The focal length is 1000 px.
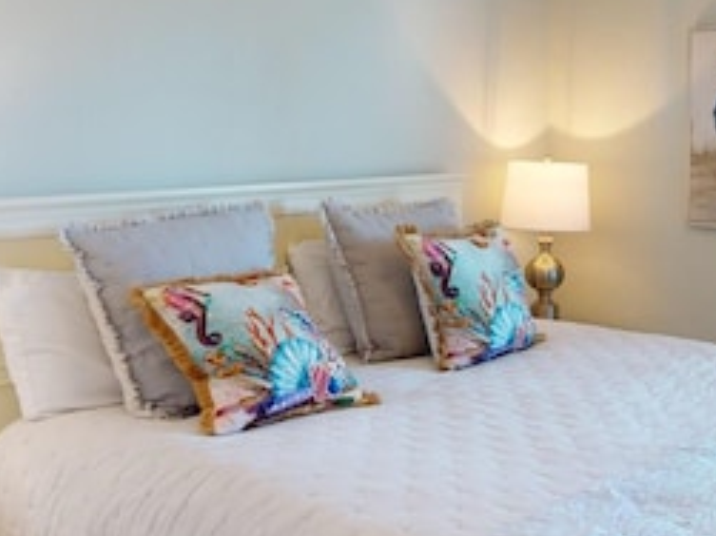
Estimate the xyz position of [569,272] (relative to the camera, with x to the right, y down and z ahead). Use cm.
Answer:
(96, 2, 444)

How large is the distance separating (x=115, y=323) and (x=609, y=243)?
7.87 ft

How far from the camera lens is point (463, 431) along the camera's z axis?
2305 mm

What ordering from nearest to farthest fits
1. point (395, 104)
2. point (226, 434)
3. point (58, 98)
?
point (226, 434)
point (58, 98)
point (395, 104)

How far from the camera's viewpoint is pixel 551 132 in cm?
440

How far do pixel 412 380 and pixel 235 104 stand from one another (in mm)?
1146

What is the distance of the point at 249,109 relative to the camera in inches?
133

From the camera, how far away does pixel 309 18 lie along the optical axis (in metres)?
3.49

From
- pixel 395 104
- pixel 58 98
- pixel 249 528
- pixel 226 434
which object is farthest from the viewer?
pixel 395 104

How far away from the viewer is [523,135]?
4298mm

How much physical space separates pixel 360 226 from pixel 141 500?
1287mm

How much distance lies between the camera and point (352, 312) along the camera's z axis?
3121 mm

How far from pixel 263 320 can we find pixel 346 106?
1.37 metres

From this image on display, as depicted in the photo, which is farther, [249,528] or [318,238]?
[318,238]

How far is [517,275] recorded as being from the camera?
3139mm

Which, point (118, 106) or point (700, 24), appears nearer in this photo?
point (118, 106)

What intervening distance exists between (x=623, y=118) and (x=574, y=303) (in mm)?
865

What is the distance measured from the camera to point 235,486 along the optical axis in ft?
6.65

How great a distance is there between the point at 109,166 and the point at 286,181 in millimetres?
635

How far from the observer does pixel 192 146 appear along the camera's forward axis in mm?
3247

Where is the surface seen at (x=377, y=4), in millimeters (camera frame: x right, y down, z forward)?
(78, -983, 3687)

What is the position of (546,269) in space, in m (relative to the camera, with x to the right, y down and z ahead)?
(0.76, 0.01, 3.94)

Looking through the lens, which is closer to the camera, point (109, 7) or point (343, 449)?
point (343, 449)
